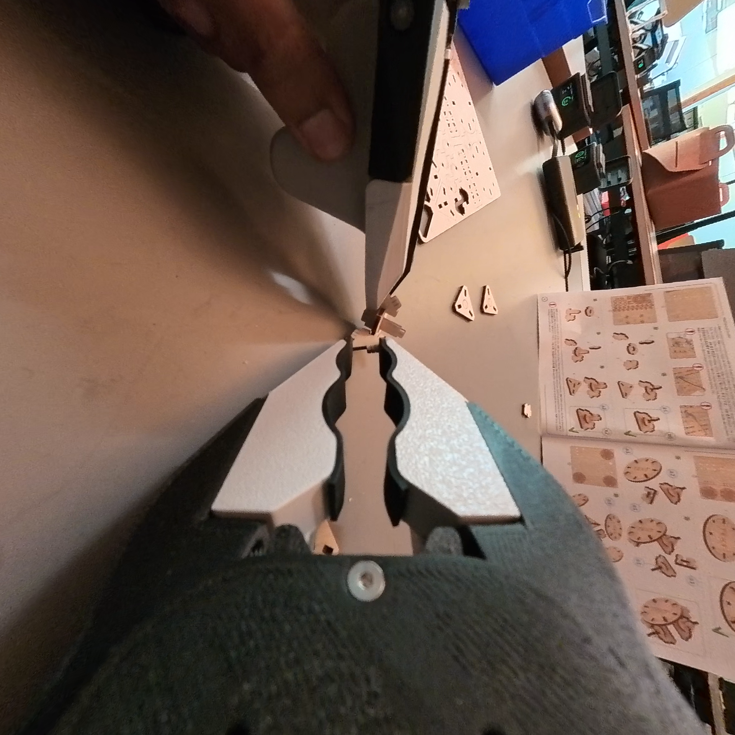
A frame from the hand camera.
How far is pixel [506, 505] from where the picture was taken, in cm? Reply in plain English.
Pixel [506, 505] has a depth from the camera of 6.5 centimeters.
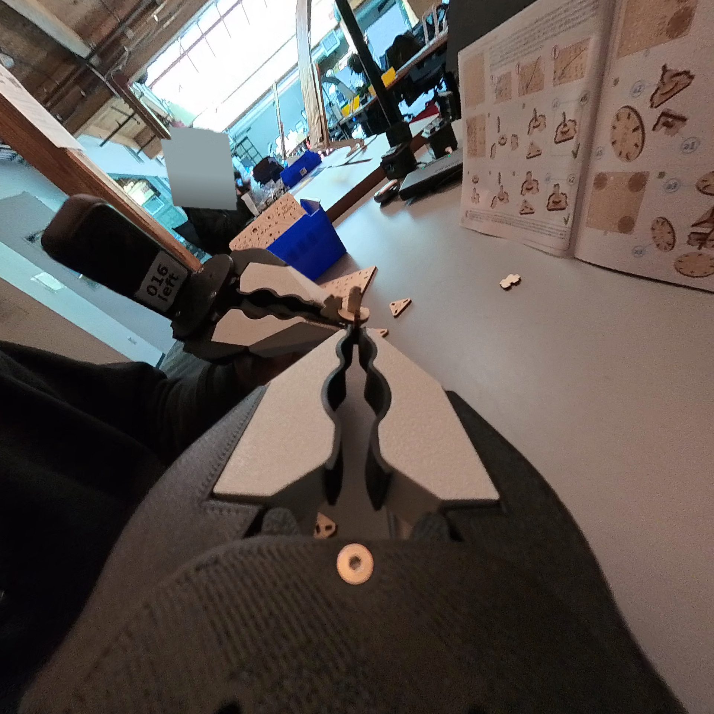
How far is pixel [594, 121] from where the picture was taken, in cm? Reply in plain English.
Pixel [594, 121] has a depth from the camera of 20.3 centimeters.
